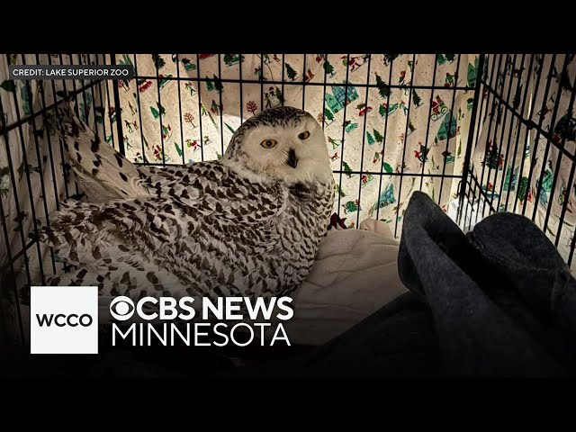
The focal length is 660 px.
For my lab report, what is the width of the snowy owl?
Width-wise, the snowy owl comes in at 206 mm.
